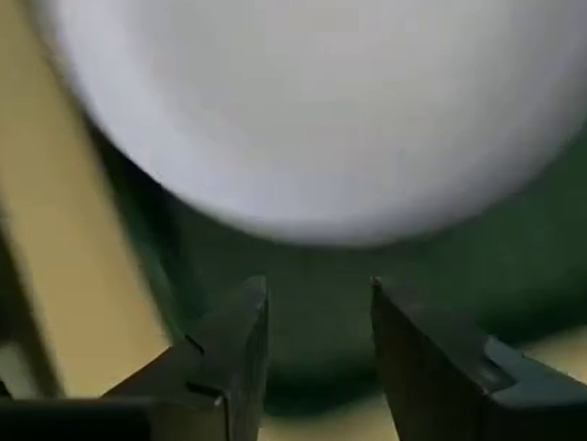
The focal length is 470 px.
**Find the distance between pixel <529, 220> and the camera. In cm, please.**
23.6 cm

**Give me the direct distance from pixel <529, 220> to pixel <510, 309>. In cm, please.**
4.6 cm

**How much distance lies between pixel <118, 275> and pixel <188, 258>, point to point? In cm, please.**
4.5 cm

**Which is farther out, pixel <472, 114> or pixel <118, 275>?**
Pixel <118, 275>

